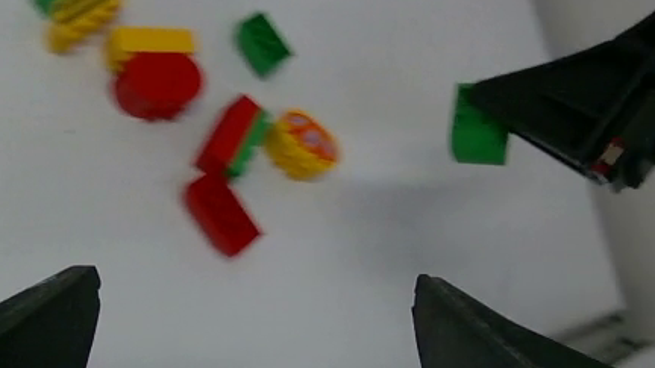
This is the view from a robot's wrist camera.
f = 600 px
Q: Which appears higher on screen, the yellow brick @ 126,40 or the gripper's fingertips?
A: The yellow brick @ 126,40 is higher in the camera image.
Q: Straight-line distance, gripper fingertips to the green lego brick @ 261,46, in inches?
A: That's about 15.2 inches.
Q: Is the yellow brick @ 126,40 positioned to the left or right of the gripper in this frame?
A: For the yellow brick @ 126,40, it's left.
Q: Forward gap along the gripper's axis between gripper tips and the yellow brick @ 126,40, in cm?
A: It's 27.7 centimeters.
